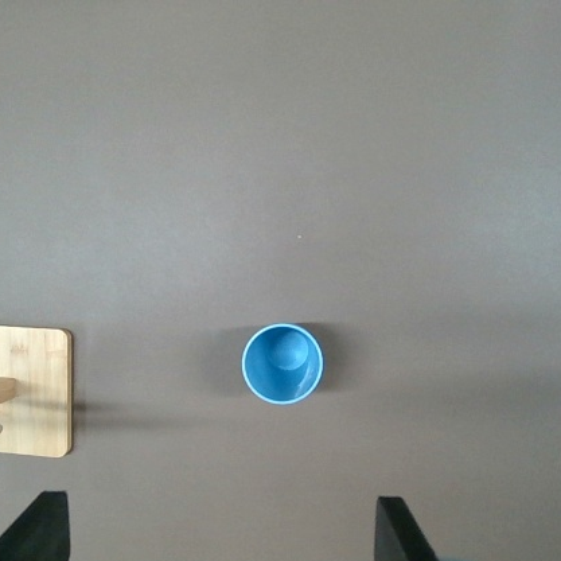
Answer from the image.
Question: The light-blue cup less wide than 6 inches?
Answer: Yes

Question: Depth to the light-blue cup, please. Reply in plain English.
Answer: The distance between the lens and the light-blue cup is 23.9 inches.

